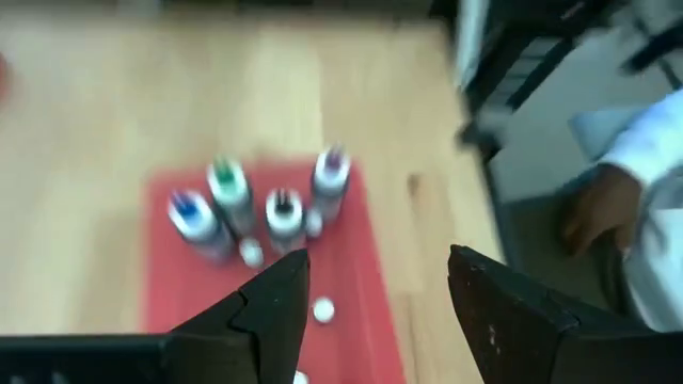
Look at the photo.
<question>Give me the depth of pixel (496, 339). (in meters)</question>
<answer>That's 0.078 m.</answer>
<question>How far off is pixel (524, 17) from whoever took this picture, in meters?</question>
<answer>Roughly 0.484 m.</answer>
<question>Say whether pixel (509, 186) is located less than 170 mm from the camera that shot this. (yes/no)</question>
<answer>no</answer>
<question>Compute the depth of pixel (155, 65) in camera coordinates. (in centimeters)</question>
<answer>It's 39.2 cm away.</answer>
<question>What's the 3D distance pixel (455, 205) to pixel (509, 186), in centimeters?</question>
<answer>Roughly 7.5 cm in a straight line.</answer>
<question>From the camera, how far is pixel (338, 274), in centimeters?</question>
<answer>33.3 cm.</answer>
